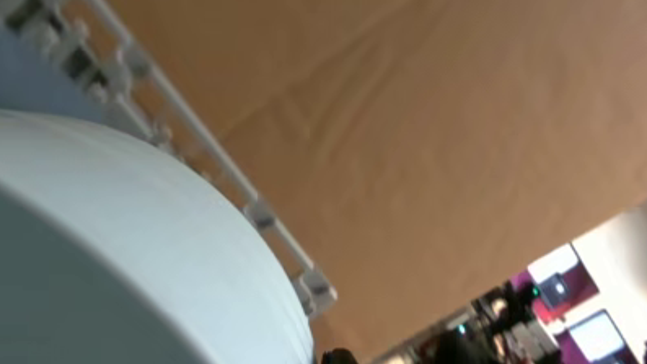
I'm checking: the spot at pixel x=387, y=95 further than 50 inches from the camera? No
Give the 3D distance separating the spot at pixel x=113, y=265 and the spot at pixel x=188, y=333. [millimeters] My estimate is 12 millimeters.
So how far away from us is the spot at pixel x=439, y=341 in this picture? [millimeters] Estimated at 2136 millimeters.
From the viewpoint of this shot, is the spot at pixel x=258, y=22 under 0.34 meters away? No
